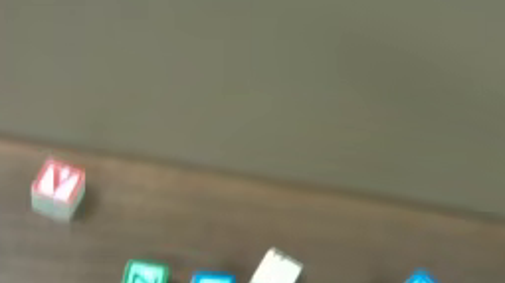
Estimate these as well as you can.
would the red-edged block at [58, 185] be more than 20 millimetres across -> yes
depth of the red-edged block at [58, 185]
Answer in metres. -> about 0.481 metres
